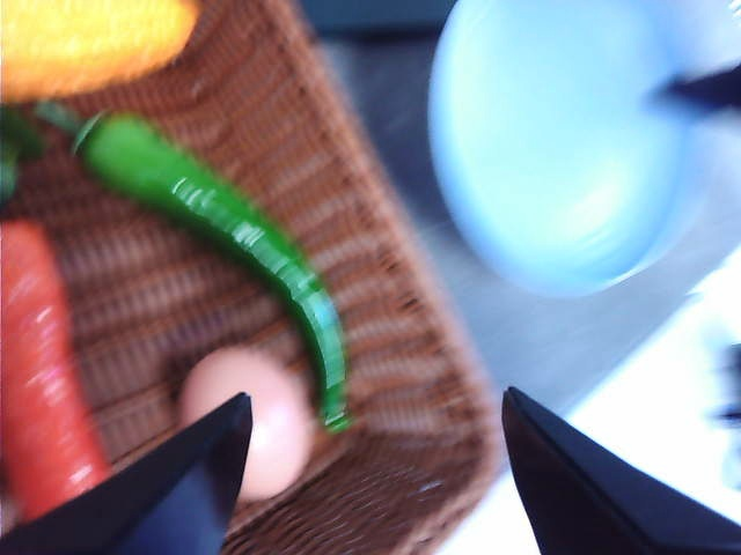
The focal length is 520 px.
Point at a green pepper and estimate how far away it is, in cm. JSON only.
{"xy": [119, 147], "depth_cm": 19.6}
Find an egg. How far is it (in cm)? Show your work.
Pixel: (229, 370)
Edges: (203, 358), (299, 474)
Size in the image = sqrt((299 - 203)**2 + (474 - 358)**2) = 151 px
Real size ~ 5.7 cm
Depth = focal length * real size / size in the image = 520 * 5.7 / 151 = 19.6 cm
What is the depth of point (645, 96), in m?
0.343
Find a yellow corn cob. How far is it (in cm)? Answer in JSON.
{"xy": [65, 46], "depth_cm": 18.8}
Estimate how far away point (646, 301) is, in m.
0.407
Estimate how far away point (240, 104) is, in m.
0.251
